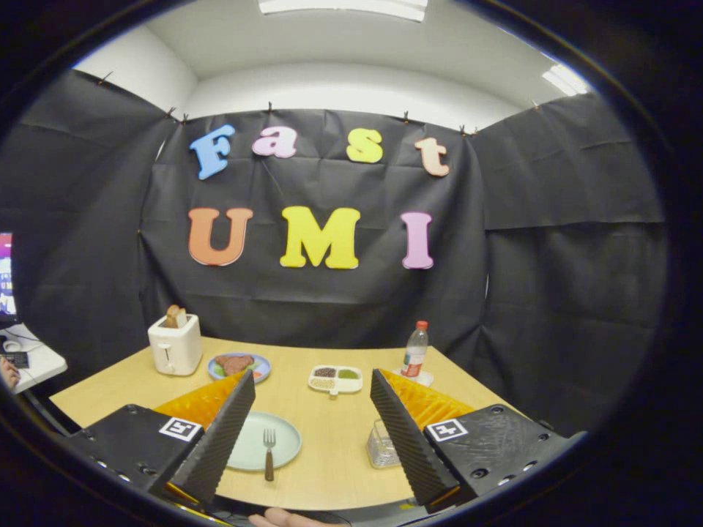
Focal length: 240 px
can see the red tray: Nope.
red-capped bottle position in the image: x=415, y=351
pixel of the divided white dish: x=336, y=378
